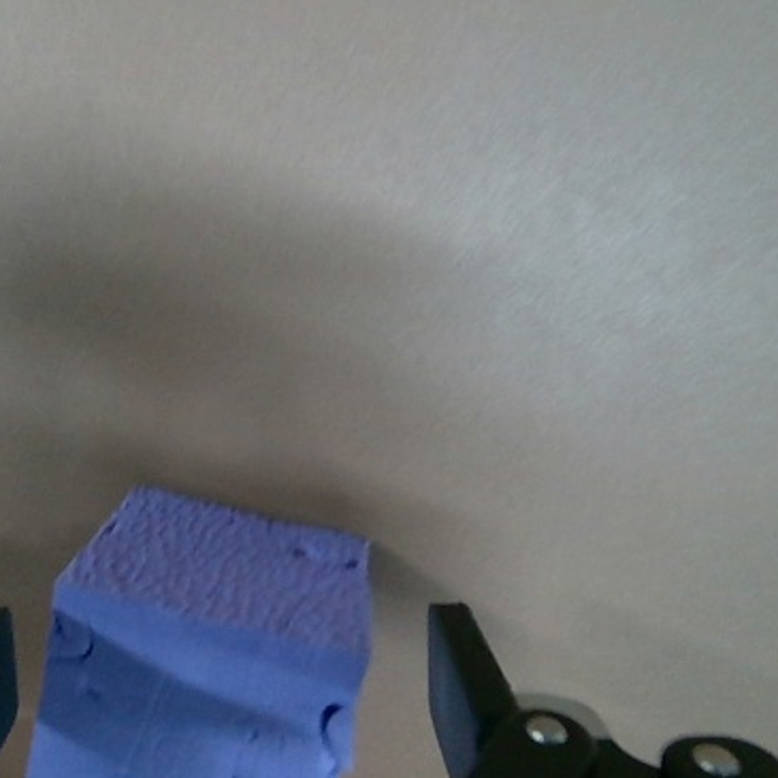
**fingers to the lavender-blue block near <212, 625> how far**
Approx. 0.6 inches

